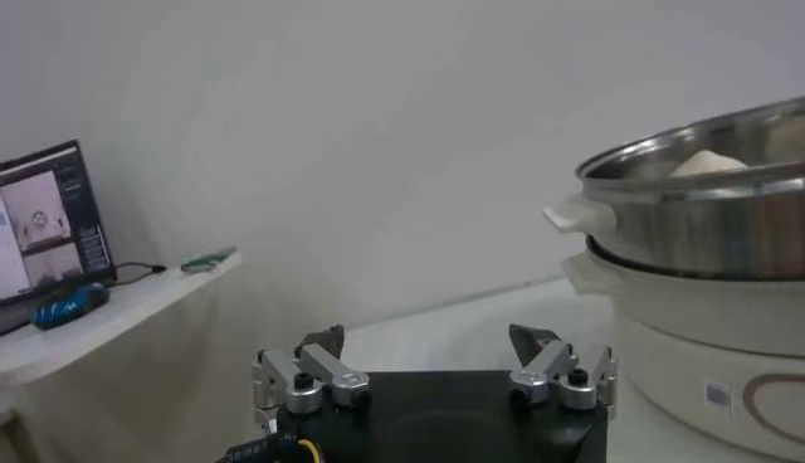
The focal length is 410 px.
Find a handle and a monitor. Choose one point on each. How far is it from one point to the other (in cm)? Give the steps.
Handle: pixel (580, 214), depth ≈ 35.0 cm
Monitor: pixel (54, 249), depth ≈ 71.6 cm
Gap across the image ≈ 76.6 cm
Depth gap = 71.6 - 35.0 = 36.6 cm
Total distance = √(gap across the image² + depth gap²) = √(76.6² + 36.6²) = 84.9 cm
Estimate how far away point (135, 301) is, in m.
0.50
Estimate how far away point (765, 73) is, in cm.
60.8
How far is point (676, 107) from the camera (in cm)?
63.6
